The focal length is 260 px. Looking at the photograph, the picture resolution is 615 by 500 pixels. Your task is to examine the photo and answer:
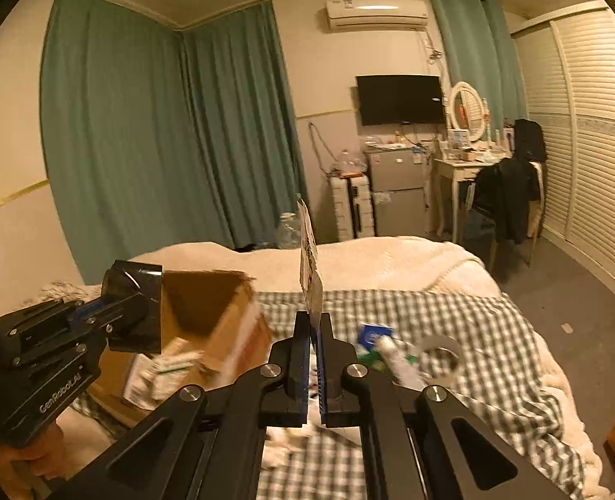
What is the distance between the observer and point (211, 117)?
6.673 feet

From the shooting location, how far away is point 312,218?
232.8cm

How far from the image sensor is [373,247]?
2.156 ft

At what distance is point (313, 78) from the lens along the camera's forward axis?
180.9cm

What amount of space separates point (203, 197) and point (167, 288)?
78.16 inches

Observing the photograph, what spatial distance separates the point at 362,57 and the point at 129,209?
2062mm

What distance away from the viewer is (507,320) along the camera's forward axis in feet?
1.04

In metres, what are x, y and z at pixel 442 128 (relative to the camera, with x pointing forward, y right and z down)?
(1.807, 1.145, -1.045)

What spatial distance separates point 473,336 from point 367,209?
61.35 inches

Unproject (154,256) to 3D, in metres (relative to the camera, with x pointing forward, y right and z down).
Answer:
(0.721, -0.489, 0.020)

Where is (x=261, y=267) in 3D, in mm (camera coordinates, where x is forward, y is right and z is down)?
(680, -121, 45)

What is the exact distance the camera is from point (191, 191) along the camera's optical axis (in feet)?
6.71

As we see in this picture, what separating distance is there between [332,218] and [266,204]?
0.63m

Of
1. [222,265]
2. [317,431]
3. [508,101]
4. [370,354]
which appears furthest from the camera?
[508,101]

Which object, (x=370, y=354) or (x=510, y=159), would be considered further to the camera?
(x=510, y=159)

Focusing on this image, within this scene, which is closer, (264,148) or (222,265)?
(222,265)

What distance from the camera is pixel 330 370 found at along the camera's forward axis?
8.2cm

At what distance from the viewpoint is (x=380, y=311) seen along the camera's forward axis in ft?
1.43

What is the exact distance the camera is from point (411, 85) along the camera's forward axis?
1.67m

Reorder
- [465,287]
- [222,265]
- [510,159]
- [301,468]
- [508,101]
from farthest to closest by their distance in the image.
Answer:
[508,101]
[510,159]
[222,265]
[465,287]
[301,468]

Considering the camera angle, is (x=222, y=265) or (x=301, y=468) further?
(x=222, y=265)

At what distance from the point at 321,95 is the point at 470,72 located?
1.37 m

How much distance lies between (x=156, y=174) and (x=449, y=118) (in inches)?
90.73
